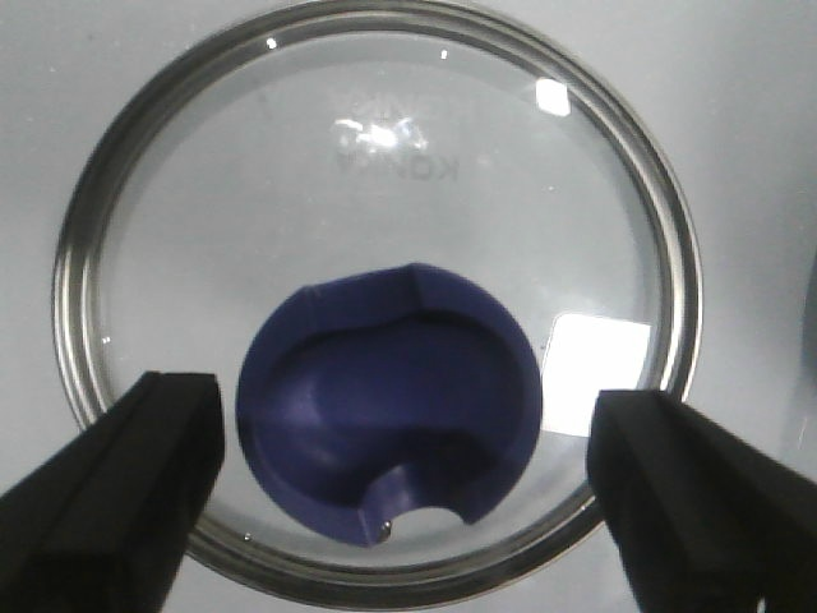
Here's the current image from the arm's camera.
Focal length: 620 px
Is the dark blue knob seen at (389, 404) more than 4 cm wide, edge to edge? yes
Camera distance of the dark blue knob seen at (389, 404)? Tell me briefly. 12.2 cm from the camera.
